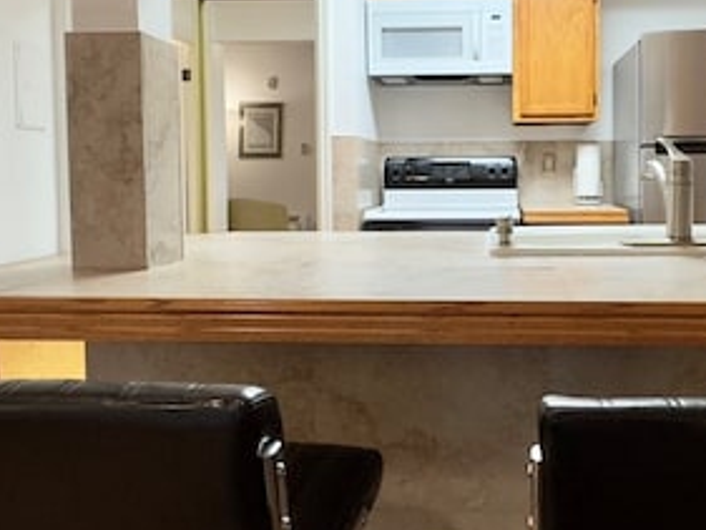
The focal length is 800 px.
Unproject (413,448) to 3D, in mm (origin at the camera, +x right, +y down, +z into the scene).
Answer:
(123, 343, 1549)

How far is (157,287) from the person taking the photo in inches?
52.3

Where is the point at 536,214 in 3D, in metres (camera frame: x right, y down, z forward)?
(0.92, -0.25, 3.88)

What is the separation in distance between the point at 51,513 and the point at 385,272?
0.65m

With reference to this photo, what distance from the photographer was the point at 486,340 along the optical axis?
44.1 inches

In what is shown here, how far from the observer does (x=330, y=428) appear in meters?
1.56

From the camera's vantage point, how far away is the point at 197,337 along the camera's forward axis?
122 centimetres

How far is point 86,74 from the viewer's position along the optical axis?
1.52 m

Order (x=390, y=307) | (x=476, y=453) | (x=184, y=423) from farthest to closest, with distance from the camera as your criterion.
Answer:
(x=476, y=453), (x=390, y=307), (x=184, y=423)

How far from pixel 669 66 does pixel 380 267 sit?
232 cm

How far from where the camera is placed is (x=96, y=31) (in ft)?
4.99

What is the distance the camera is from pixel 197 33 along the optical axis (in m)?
4.37

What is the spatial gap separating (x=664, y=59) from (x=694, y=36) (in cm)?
15

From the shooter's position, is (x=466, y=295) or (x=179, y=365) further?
(x=179, y=365)

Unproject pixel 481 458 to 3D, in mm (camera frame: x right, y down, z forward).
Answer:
(249, 361, 1526)

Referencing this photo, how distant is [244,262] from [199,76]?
10.0ft

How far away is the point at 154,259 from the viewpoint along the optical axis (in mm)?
1570

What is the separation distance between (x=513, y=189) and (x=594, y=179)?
43cm

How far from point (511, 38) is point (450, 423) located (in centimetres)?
279

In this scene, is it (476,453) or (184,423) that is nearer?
(184,423)

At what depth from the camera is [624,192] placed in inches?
154

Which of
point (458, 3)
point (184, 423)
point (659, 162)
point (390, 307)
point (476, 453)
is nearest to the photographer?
point (184, 423)

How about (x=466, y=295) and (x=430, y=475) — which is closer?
(x=466, y=295)
